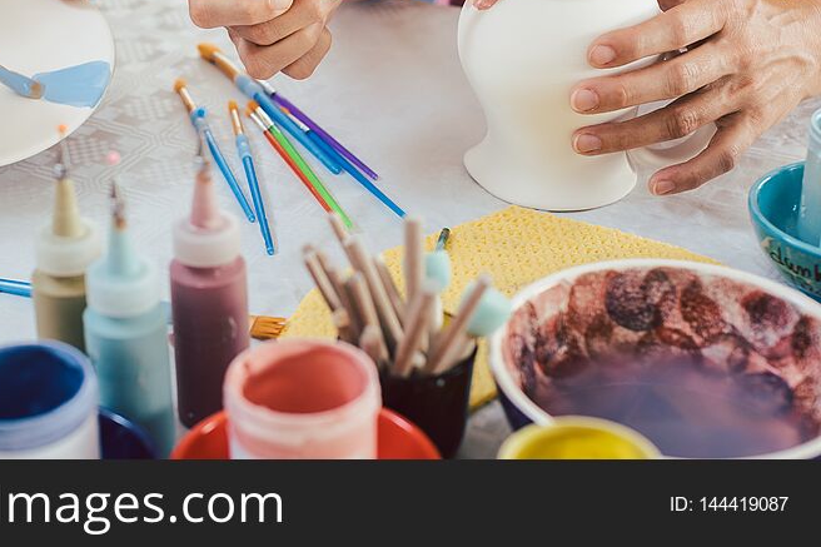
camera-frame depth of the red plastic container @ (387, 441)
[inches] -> approximately 31 in
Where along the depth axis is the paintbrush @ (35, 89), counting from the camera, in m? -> approximately 1.08 m
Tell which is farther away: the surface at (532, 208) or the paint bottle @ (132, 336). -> the surface at (532, 208)
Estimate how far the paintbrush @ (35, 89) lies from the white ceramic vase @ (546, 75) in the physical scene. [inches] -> approximately 13 in
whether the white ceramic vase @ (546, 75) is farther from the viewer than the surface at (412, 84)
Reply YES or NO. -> NO
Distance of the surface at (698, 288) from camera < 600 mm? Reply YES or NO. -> NO
